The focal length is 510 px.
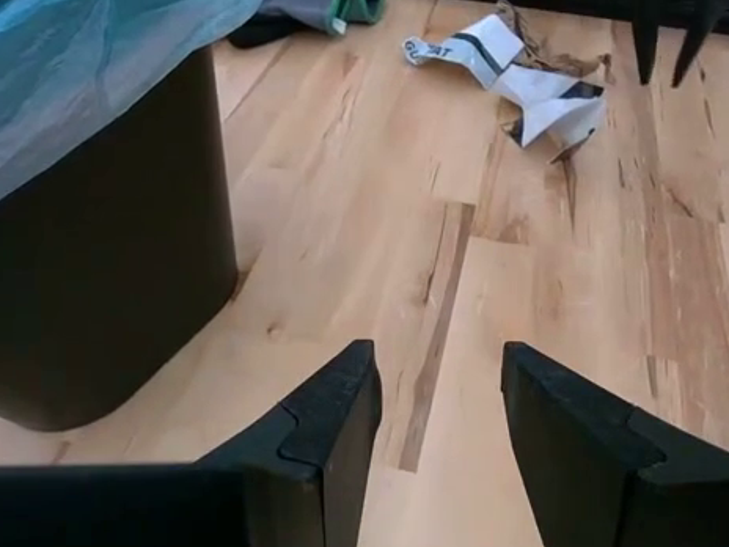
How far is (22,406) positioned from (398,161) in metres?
0.29

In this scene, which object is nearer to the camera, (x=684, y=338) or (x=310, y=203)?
(x=684, y=338)

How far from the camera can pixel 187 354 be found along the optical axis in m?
0.30

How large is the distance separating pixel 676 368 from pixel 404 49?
37.0 cm

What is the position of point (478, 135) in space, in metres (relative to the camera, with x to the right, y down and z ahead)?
(0.095, -0.113, 0.417)

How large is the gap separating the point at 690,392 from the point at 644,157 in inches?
8.15

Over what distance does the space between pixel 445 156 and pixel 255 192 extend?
0.490ft

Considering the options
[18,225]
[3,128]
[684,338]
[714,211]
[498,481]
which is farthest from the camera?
[714,211]

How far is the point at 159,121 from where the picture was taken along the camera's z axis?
0.673 feet

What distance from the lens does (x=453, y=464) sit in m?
0.25

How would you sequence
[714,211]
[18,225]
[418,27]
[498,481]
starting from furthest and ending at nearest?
[418,27] > [714,211] > [498,481] > [18,225]

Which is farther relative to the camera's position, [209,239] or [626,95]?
[626,95]

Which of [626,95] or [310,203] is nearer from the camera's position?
[310,203]

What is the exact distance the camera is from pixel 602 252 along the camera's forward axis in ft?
1.11

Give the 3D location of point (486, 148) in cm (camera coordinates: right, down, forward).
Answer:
(9.9, -10.1, 40.8)

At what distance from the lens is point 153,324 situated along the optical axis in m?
0.27

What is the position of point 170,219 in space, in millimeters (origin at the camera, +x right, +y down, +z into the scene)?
(-88, -25, 239)

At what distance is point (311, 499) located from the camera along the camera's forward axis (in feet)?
0.19

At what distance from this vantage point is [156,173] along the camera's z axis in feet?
0.71

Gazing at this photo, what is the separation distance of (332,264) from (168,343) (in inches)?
4.33

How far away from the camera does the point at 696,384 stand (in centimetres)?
27.5

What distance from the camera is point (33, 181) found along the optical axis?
0.17 metres

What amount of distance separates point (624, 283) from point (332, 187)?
21.5cm
